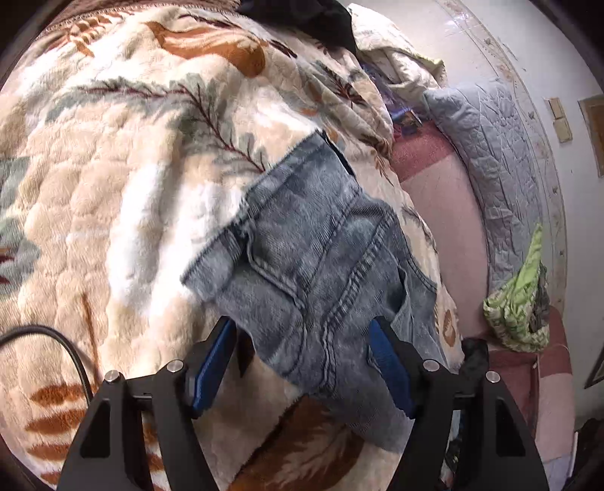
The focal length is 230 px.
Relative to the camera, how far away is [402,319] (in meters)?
0.190

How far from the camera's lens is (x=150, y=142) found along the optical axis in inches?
4.07

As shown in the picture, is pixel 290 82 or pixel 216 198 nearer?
pixel 216 198

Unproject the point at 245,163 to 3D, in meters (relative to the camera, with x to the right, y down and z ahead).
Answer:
(-0.042, -0.072, 0.161)

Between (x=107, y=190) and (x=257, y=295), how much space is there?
0.100 m

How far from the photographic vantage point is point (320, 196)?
0.162m

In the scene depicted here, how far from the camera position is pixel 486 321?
1.937ft

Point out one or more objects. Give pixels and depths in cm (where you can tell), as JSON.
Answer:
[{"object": "cream leaf-print blanket", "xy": [125, 196], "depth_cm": 9.2}, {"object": "grey quilted pillow", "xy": [502, 159]}, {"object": "black cable", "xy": [58, 337]}, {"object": "pink mattress", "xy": [446, 196], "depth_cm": 49.0}]

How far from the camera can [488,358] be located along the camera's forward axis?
521mm

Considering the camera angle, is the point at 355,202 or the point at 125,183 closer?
the point at 125,183

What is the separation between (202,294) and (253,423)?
8.4cm

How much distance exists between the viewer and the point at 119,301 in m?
0.082

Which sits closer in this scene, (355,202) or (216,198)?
(216,198)

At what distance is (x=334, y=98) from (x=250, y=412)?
37.9 centimetres

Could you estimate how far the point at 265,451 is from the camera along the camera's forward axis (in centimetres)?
10.9

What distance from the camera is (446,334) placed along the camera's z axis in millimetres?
460

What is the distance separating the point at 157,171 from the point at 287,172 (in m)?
0.085

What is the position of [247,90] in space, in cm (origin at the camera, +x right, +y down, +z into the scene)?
(-5.3, -16.6, 18.0)
